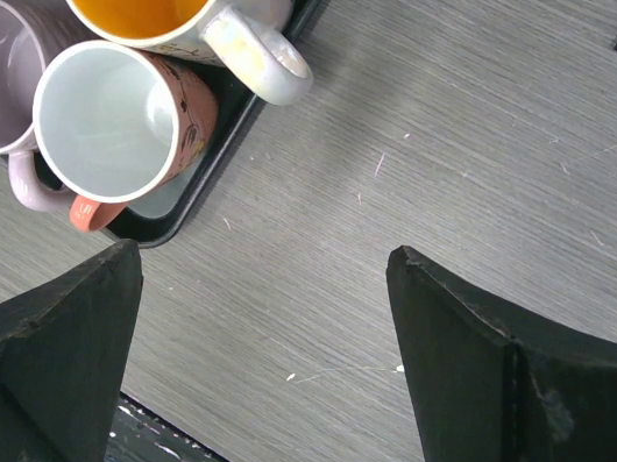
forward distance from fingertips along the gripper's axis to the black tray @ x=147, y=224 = 13.8 cm
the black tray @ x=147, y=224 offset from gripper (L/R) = left by 8.9 cm
